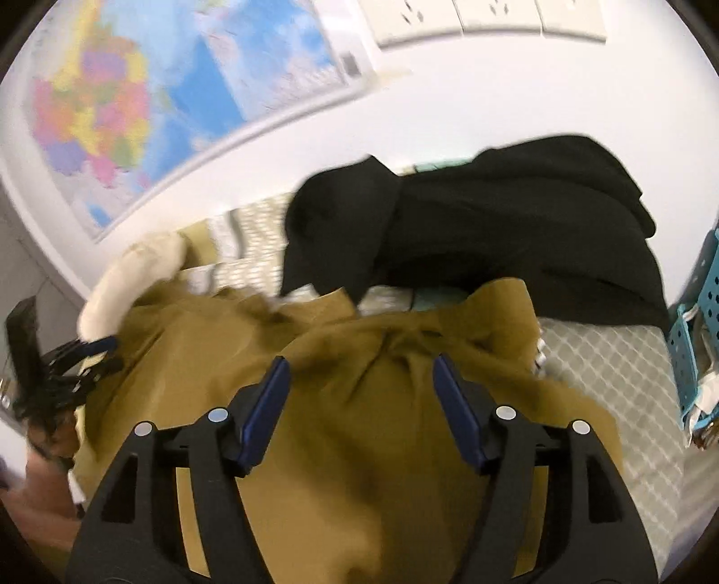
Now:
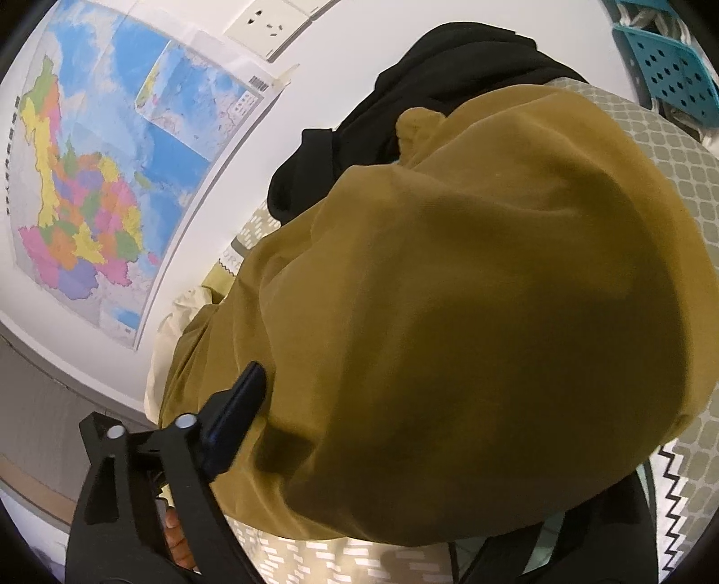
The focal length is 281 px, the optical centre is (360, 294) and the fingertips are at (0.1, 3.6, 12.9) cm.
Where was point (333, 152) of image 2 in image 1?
[392, 214]
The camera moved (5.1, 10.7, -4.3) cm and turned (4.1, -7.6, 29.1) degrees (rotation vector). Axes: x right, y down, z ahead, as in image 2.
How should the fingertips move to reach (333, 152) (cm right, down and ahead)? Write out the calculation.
In image 1: (392, 214)
Lens distortion: too large to triangulate
Depth by eye ≈ 29.4 cm
Right of the camera ≈ -3.1 cm
Down from the camera ≈ -16.5 cm
Offset = (right, down, depth) - fingertips = (-3.1, -16.5, 29.4) - (0.1, 3.6, 12.9) = (-3.2, -20.1, 16.5) cm
Between the fingers? no
